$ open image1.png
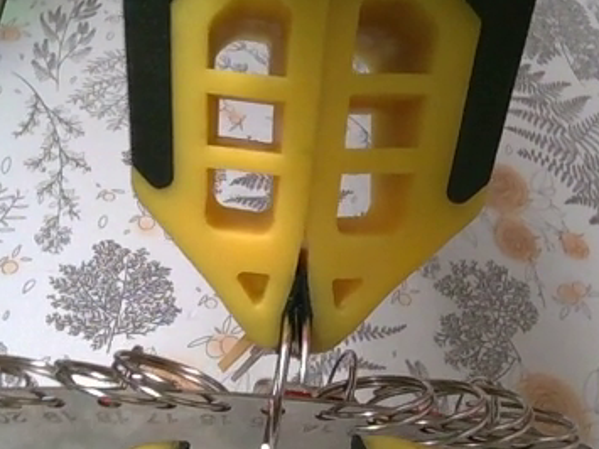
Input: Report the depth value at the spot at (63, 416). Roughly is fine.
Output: 12 cm
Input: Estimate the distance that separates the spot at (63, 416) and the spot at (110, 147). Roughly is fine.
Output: 27 cm
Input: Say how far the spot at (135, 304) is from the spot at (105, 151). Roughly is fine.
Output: 10 cm
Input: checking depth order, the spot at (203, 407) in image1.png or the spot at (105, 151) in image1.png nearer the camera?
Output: The spot at (203, 407) in image1.png
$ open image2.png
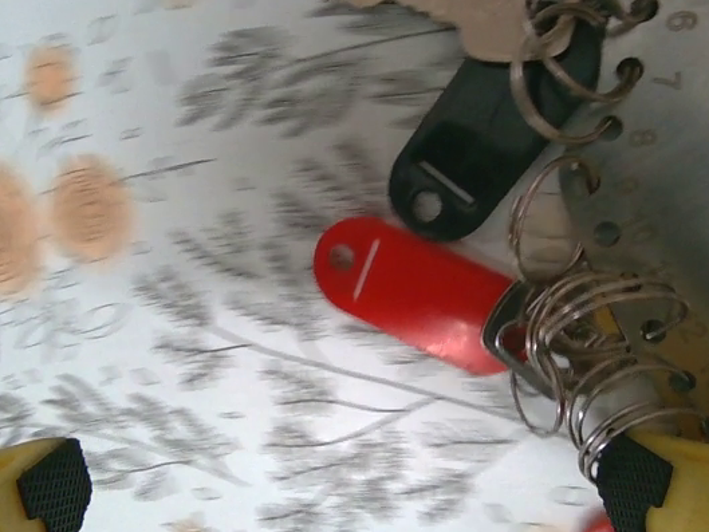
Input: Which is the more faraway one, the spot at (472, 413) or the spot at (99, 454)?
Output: The spot at (99, 454)
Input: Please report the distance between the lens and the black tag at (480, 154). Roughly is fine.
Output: 10 cm
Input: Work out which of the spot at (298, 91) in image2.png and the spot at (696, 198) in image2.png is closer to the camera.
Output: The spot at (696, 198) in image2.png
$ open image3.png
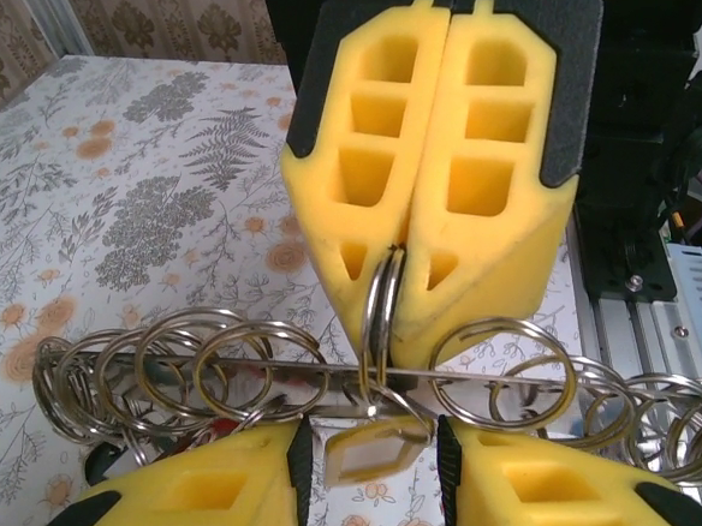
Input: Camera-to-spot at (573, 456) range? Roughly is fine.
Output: 7 cm
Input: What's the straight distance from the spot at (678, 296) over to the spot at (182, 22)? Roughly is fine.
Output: 74 cm
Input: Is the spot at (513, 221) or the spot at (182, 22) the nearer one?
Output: The spot at (513, 221)
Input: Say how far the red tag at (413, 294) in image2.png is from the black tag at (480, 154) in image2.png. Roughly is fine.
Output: 3 cm
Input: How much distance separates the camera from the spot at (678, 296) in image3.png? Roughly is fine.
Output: 38 cm
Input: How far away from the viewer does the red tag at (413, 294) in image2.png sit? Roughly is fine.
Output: 11 cm
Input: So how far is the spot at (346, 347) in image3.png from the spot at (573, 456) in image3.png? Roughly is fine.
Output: 30 cm
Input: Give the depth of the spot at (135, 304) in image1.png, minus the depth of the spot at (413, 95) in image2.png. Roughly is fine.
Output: 21 cm
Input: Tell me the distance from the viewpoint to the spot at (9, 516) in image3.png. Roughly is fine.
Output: 31 cm
